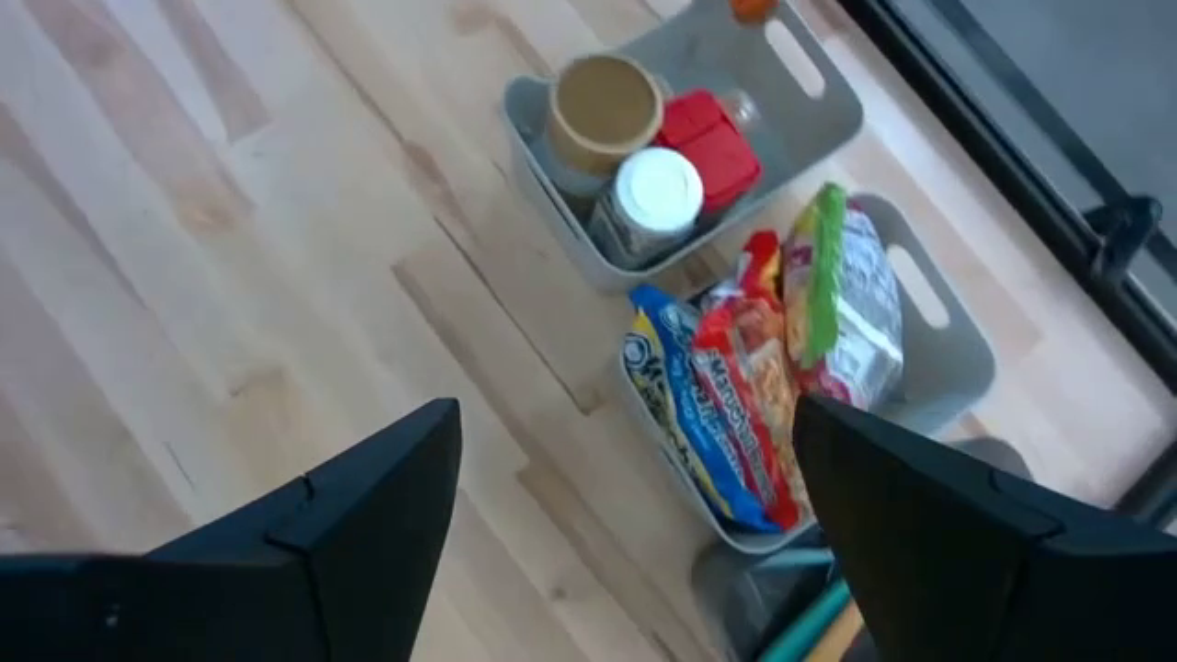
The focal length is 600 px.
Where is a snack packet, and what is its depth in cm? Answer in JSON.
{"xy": [688, 416], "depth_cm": 28.6}
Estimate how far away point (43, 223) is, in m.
0.367
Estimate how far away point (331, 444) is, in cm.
36.4
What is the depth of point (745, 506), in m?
0.285
